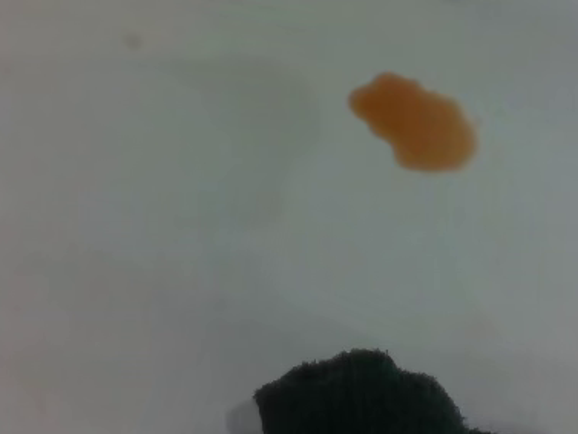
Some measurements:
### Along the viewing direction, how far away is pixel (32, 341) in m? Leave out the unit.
0.234

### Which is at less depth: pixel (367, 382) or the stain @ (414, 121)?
pixel (367, 382)

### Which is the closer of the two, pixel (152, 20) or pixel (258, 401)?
pixel (258, 401)

